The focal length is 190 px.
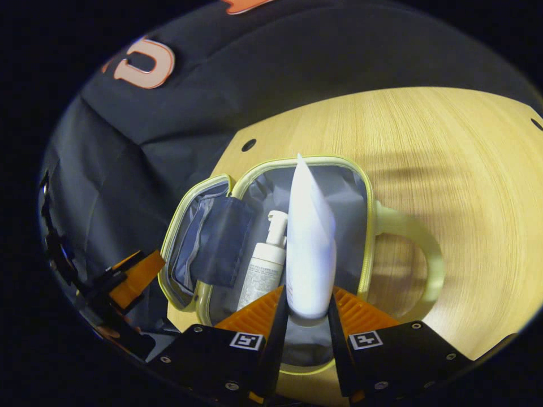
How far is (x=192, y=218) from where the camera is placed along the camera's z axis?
377 millimetres

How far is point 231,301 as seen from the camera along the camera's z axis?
0.784 feet

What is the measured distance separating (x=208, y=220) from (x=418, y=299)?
374 millimetres

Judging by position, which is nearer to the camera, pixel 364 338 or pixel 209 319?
pixel 364 338

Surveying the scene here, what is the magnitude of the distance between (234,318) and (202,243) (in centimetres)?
25.0

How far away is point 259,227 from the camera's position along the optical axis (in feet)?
0.97

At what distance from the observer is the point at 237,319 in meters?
0.09

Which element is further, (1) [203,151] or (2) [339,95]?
(1) [203,151]

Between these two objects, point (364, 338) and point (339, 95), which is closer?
point (364, 338)

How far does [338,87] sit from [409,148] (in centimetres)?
26.1

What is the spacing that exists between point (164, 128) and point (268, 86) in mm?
342

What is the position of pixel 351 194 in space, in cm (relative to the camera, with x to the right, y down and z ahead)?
(11.0, -1.5, 23.2)

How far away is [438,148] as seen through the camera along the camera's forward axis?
174 millimetres

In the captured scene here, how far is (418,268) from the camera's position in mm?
141

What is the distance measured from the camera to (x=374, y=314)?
0.08 m

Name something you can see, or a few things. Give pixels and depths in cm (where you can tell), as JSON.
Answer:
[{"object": "white tube", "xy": [309, 242]}, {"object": "looped handle", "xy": [421, 254], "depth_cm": 14.6}]

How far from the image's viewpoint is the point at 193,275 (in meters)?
0.29

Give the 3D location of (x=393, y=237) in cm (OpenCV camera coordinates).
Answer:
(14.5, 4.7, 17.6)
